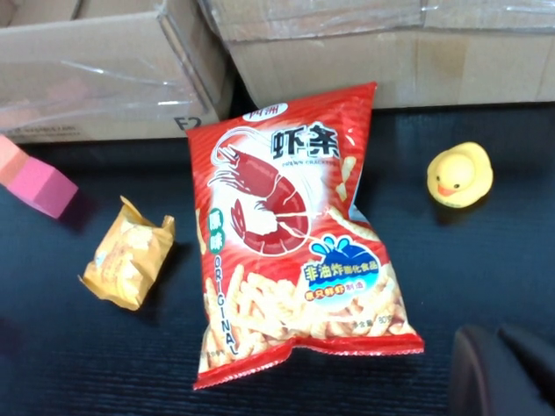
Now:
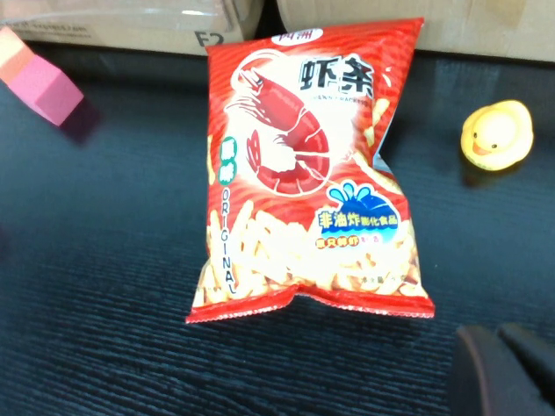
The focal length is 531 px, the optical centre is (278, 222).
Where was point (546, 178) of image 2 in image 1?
[511, 209]
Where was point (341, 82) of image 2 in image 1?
[308, 147]
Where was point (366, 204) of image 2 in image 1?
[347, 254]
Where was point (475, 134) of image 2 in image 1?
[438, 177]
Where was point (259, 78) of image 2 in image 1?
[235, 153]
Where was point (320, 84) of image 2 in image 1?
[291, 152]
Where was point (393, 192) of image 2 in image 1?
[370, 240]
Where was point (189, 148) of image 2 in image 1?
[180, 223]
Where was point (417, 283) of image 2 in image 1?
[404, 321]
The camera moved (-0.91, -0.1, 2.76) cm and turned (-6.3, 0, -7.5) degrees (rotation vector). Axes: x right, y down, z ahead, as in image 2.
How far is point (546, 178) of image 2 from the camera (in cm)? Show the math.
Same point in image 1: (511, 209)
Lens distortion: small
Corrected for the turn = (511, 209) rotated by (6.3, 0, 7.5) degrees = (516, 181)
Parallax in x = 516 - 546 = -30 px
Pixels from centre = 516 - 278 = 238 px
Depth = (focal length · move right - pixels from centre · move ahead) / parallax = (531 · (-0.91) - 238 · 2.76) / (-30) = (-483.21 - 656.88) / (-30) = -1140.09 / (-30) = 38.0 cm
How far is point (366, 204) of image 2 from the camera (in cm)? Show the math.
Same point in image 1: (347, 254)
Lens distortion: small
Corrected for the turn = (347, 254) rotated by (6.3, 0, 7.5) degrees = (346, 204)
Parallax in x = 346 - 366 = -20 px
Pixels from centre = 346 - 278 = 68 px
Depth = (focal length · move right - pixels from centre · move ahead) / parallax = (531 · (-0.91) - 68 · 2.76) / (-20) = (-483.21 - 187.68) / (-20) = -670.89 / (-20) = 33.5 cm
